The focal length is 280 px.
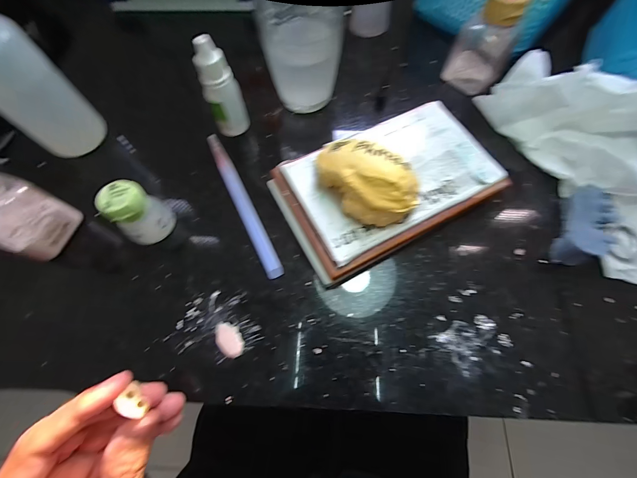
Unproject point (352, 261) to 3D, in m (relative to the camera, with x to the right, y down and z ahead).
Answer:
(0.022, 0.014, 0.182)

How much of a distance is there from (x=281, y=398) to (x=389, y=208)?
13.4 centimetres

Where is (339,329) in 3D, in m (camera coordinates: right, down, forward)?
(0.014, 0.060, 0.187)

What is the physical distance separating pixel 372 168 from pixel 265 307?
0.12 metres

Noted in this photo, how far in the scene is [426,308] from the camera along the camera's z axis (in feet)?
0.63

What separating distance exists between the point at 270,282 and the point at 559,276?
0.20 m

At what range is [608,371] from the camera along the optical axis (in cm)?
17.4

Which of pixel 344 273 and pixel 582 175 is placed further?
pixel 582 175

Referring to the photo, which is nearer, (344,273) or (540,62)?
(344,273)

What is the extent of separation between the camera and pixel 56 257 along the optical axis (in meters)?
0.21

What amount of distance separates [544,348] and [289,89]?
270 millimetres

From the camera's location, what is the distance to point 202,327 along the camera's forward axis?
18.7cm

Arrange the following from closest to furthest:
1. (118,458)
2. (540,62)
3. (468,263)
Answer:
(118,458), (468,263), (540,62)

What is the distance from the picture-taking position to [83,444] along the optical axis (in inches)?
6.26

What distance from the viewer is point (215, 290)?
197 millimetres

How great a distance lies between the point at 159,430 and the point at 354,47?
0.40m

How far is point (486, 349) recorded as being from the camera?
181 millimetres

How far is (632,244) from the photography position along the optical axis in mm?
199

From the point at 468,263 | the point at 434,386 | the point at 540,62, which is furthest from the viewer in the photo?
the point at 540,62

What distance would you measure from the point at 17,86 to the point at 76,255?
12.1cm

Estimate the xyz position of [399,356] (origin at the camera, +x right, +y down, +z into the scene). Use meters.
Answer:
(0.052, 0.076, 0.180)

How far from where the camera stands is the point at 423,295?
19.4 cm
